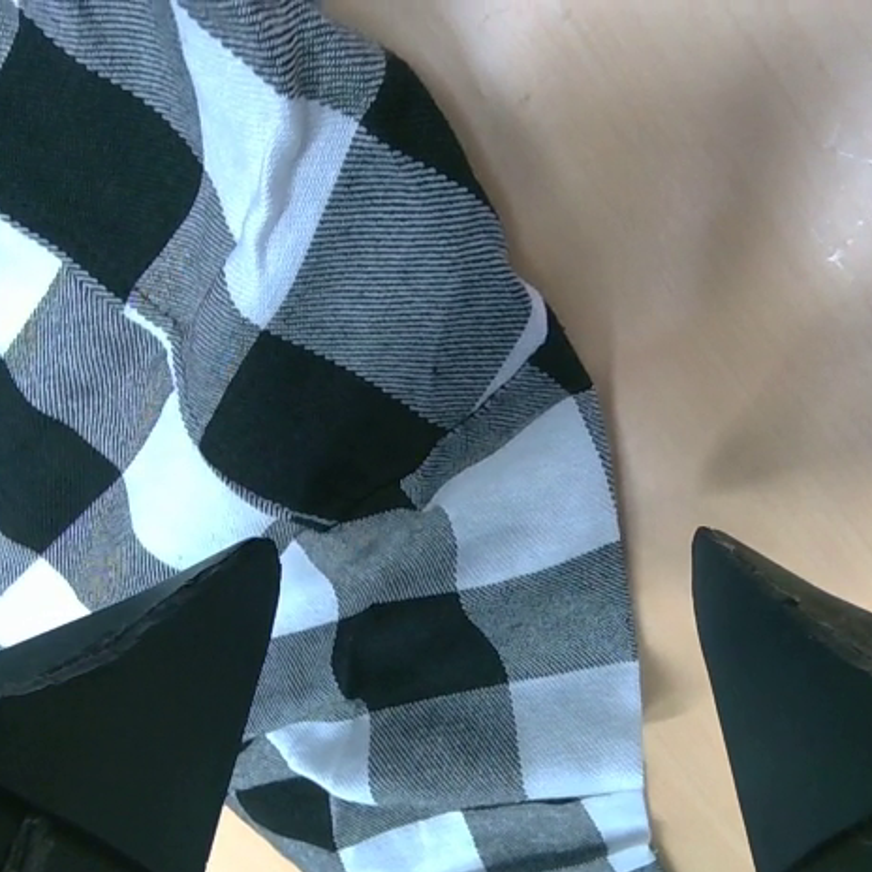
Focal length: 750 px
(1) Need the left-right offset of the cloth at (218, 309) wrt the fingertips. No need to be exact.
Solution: 5 cm left
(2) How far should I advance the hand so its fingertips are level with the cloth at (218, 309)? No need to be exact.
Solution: around 4 cm
